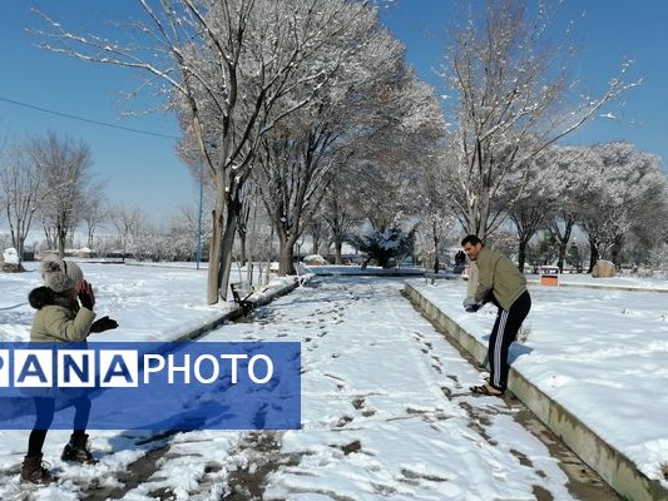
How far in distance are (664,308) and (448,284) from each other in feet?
30.5

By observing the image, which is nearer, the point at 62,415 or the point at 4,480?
the point at 4,480

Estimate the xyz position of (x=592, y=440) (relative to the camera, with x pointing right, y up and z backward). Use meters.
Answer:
(1.81, -1.33, -3.86)

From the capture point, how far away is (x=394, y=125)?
22.2 meters

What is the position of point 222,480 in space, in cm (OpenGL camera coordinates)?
(-72, -148, -349)

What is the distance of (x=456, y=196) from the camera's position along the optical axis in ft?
102

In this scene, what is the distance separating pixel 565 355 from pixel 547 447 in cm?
240

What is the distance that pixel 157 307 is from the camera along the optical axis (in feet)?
37.5

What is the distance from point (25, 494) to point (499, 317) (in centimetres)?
450

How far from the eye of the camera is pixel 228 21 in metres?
11.1

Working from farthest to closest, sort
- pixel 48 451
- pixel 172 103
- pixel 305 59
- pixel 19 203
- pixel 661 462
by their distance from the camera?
1. pixel 19 203
2. pixel 172 103
3. pixel 305 59
4. pixel 48 451
5. pixel 661 462

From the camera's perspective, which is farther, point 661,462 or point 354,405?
point 354,405

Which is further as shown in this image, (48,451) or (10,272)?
(10,272)

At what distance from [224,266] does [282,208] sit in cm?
1104

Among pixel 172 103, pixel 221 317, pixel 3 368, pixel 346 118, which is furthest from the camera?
pixel 346 118

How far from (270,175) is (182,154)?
6.12 metres

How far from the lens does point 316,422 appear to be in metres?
4.70

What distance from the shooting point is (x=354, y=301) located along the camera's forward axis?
1588cm

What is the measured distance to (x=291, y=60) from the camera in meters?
11.9

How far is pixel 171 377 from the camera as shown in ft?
20.2

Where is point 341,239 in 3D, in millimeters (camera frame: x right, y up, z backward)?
(625, 896, -45712)

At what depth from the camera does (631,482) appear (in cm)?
323

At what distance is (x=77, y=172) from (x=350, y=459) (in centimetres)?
4039
